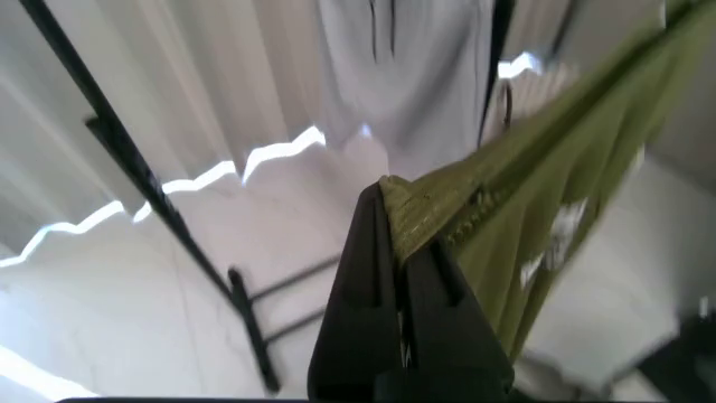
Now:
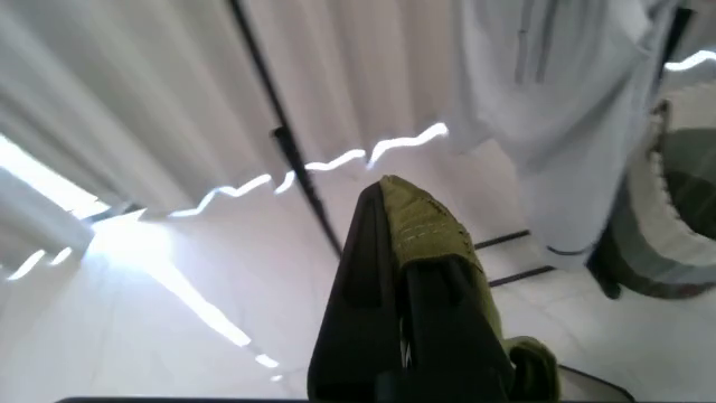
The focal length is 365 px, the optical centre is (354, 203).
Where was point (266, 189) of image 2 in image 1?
[120, 220]
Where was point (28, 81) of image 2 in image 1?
out of view
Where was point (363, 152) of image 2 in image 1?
[233, 165]
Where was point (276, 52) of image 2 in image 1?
[108, 49]
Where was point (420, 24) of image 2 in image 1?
[277, 21]
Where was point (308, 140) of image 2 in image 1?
[168, 154]
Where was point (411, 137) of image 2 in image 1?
[285, 143]
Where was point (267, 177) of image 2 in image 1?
[119, 205]
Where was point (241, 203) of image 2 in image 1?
[84, 240]
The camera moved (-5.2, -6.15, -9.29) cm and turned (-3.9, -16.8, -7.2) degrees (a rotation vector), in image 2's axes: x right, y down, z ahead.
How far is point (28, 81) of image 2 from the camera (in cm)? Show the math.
Match in image 1: out of view, so can't triangulate
Depth ≈ 113.5 cm
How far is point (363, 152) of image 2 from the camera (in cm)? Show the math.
Match in image 1: (233, 165)
Lens distortion: small
Corrected for the turn = (233, 165) rotated by (3.9, 16.8, 7.2) degrees = (350, 134)
Parallax in y = 134 − 152 = -18 px
Pixels from centre = 134 − 203 = -69 px
Depth = (focal length × move down − pixels from centre × move ahead) ÷ parallax = (365 × (-6.15) − (-69) × (-9.29)) ÷ (-18) = (-2244.75 − 641.01) ÷ (-18) = -2885.76 ÷ (-18) = 160.3 cm
